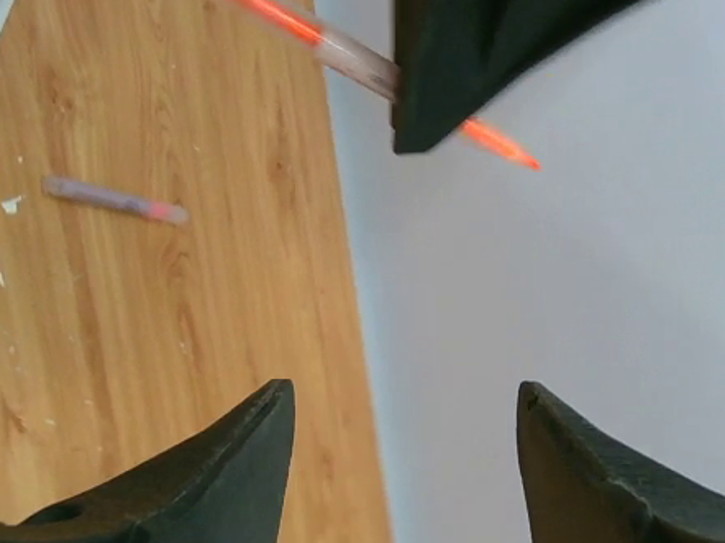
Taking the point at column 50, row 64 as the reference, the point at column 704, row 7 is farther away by 27.2 cm.
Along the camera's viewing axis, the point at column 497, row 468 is 78.1 cm out.
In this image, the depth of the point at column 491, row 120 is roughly 76.5 cm.
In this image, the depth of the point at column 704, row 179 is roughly 68.3 cm.
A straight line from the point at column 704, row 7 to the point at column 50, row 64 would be 64.1 cm long.
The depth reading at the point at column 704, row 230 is 68.4 cm.
